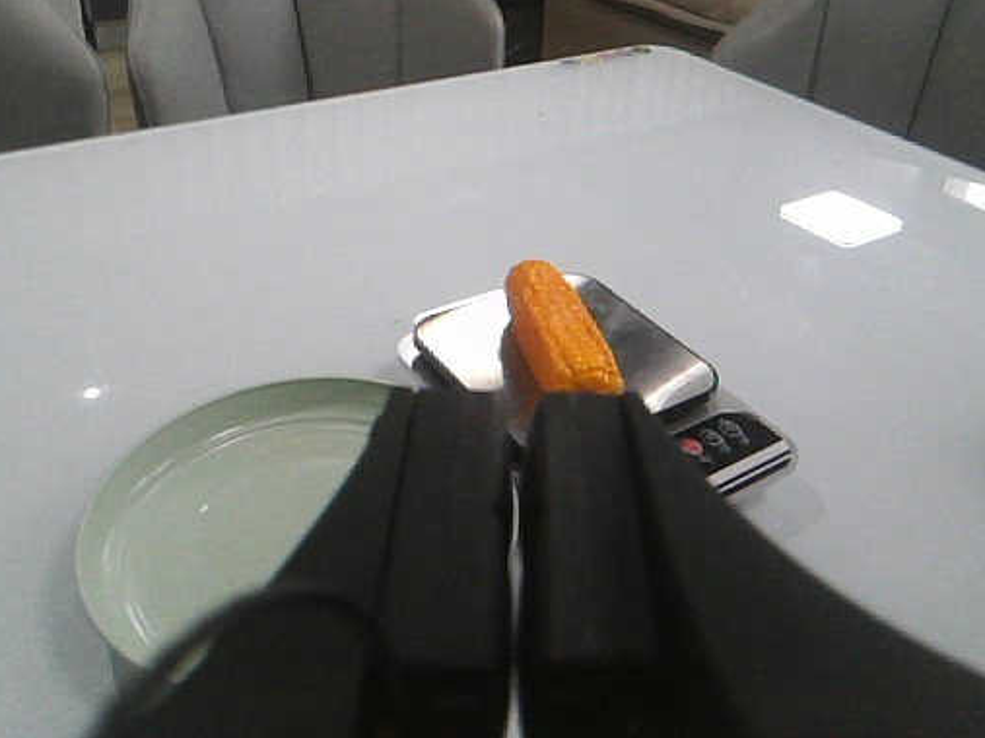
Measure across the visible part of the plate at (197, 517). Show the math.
Physical size ≈ 18.2 cm
Edge pixels: (81, 595), (385, 386)
Apparent size = √((385 - 81)² + (595 - 386)²) = 369 px
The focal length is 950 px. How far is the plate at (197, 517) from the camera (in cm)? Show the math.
Distance = focal length · physical size / apparent size = 950 · 18.2 / 369 = 46.9 cm
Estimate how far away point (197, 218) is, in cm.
75.2
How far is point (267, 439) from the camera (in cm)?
51.7
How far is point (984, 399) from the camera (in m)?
0.603
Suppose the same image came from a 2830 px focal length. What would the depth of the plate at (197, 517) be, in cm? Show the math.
Distance = focal length · physical size / apparent size = 2830 · 18.2 / 369 = 139.6 cm
